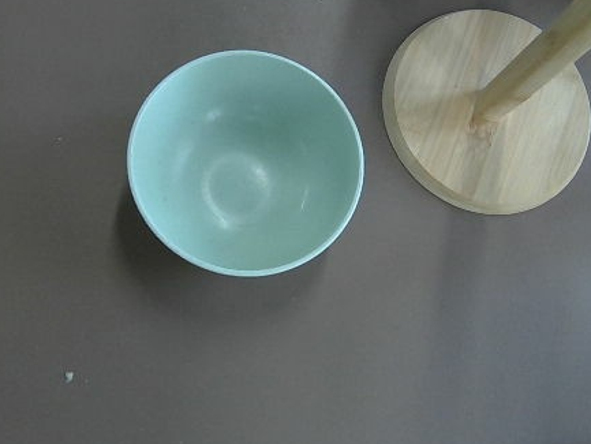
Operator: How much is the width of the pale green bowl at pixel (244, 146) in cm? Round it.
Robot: Width-wise, the pale green bowl at pixel (244, 146) comes in at 13 centimetres.
